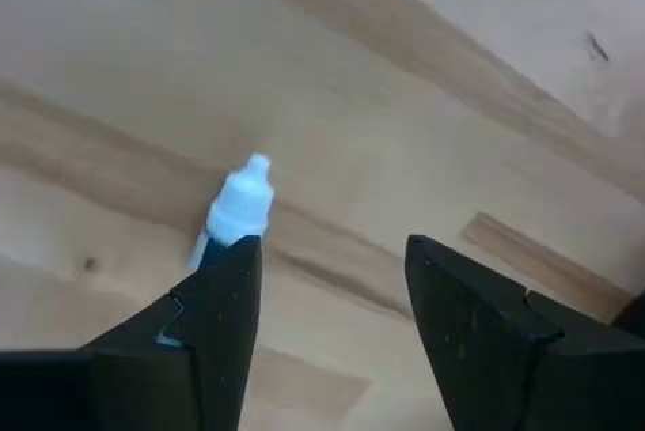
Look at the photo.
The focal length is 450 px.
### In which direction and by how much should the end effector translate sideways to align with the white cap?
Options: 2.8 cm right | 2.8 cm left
2.8 cm left

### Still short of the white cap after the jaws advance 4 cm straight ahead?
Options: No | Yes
No

